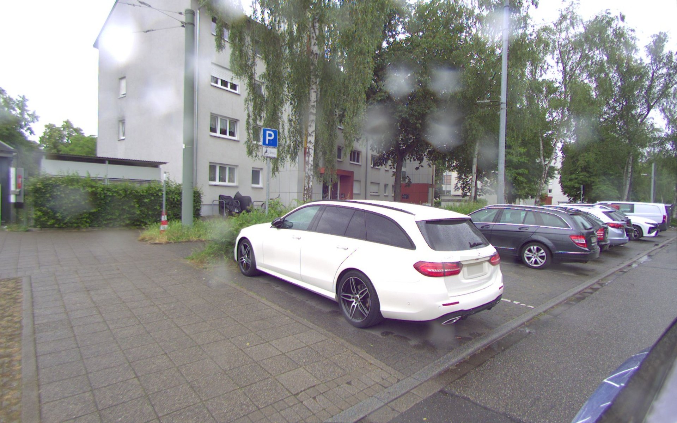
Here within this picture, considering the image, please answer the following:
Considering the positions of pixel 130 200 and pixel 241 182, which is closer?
pixel 130 200

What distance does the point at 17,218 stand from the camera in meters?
12.7

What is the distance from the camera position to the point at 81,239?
9.42 metres

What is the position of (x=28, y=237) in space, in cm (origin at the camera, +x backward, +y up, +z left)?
(-926, -76, 808)

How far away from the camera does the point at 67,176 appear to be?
1119cm

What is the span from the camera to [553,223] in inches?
340

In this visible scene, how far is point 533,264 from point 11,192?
1481 centimetres

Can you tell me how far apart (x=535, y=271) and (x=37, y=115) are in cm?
7524

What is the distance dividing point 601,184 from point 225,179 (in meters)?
62.8

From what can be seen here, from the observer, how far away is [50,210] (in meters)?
10.8

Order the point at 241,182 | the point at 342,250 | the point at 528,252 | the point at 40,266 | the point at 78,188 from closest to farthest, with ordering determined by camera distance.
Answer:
the point at 342,250 → the point at 40,266 → the point at 528,252 → the point at 78,188 → the point at 241,182

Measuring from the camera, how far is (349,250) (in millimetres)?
4374

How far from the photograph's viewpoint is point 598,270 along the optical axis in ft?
27.0

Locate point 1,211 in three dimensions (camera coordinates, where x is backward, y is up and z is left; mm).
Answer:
(-12180, -143, 11568)

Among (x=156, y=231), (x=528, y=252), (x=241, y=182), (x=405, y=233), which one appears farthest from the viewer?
(x=241, y=182)

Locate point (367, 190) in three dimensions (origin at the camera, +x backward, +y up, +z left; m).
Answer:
(-34.06, 1.58, -3.32)

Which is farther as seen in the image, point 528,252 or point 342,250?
point 528,252

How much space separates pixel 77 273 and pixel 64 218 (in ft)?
22.3

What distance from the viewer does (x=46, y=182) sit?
10849 millimetres

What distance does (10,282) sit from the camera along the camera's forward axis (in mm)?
5258

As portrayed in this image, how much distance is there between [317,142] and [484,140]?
14.1 metres

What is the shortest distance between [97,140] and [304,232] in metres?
25.2
